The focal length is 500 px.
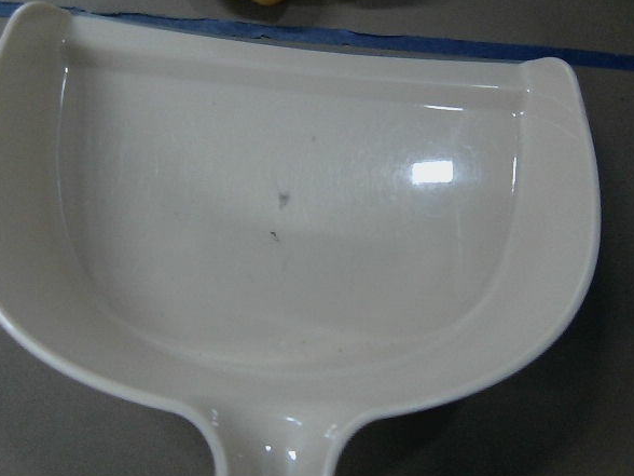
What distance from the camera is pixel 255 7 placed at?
0.249m

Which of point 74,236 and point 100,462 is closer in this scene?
point 100,462

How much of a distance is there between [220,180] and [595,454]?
188mm

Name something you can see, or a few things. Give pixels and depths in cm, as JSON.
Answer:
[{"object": "beige dustpan", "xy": [300, 219], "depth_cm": 21.4}]

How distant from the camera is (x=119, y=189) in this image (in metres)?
0.213

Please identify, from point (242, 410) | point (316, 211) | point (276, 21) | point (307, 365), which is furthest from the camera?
point (276, 21)

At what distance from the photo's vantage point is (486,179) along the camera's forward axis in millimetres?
227

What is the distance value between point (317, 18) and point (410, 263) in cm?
13.2

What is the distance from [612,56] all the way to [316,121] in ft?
0.528

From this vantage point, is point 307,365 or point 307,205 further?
point 307,205

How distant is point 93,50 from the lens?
0.229 meters

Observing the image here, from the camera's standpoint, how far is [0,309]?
16.8cm

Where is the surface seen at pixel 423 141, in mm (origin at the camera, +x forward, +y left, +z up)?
(230, -49, 44)

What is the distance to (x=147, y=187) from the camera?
0.702 ft

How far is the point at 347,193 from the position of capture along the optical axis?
219 mm

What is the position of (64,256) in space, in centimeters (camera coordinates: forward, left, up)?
(20.1, 10.1, -0.7)

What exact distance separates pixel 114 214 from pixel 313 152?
0.088 metres

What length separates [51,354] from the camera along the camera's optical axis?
163mm
